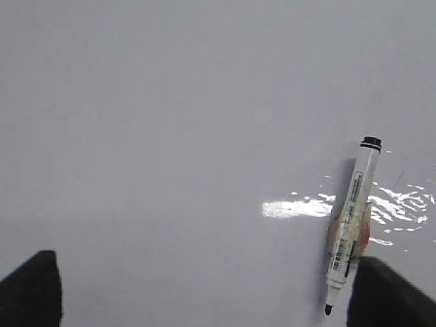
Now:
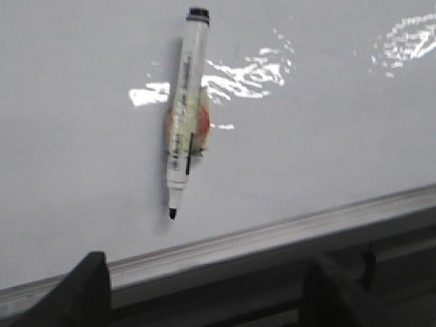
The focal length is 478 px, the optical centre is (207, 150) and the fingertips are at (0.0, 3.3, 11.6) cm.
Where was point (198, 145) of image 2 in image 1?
[358, 253]
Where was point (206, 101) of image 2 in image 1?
[369, 216]
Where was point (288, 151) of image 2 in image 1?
out of view
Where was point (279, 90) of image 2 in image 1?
out of view
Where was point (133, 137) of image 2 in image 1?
[301, 236]
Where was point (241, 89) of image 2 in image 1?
[401, 211]
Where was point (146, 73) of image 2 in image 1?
[319, 184]
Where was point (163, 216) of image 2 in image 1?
[319, 311]
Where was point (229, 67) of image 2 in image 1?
[391, 190]
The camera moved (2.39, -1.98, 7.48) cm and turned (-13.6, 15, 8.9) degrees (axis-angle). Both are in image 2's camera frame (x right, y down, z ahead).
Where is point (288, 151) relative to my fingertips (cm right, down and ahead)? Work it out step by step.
Match in image 1: out of view, so can't triangulate
Depth by eye ≈ 34.3 cm
Right of the camera = (x - centre x) × depth / focal length = (288 - 207) × 34.3 / 478 = 5.8 cm
Down from the camera = (y - centre y) × depth / focal length = (151 - 150) × 34.3 / 478 = 0.1 cm
From the fingertips = (right, down, depth) - fingertips = (5.8, 0.1, 34.3) - (0.0, 3.3, 11.6) = (5.8, -3.2, 22.7) cm
Would the fingertips close on that exact spot? no
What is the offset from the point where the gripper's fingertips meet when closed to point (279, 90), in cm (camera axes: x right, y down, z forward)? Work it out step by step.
Match in image 1: out of view, so can't triangulate
Depth by eye ≈ 33.8 cm
Right of the camera = (x - centre x) × depth / focal length = (279 - 207) × 33.8 / 478 = 5.1 cm
Down from the camera = (y - centre y) × depth / focal length = (90 - 150) × 33.8 / 478 = -4.2 cm
From the fingertips = (right, down, depth) - fingertips = (5.1, -4.2, 33.8) - (0.0, 3.3, 11.6) = (5.1, -7.5, 22.2) cm
Would the fingertips close on that exact spot? no
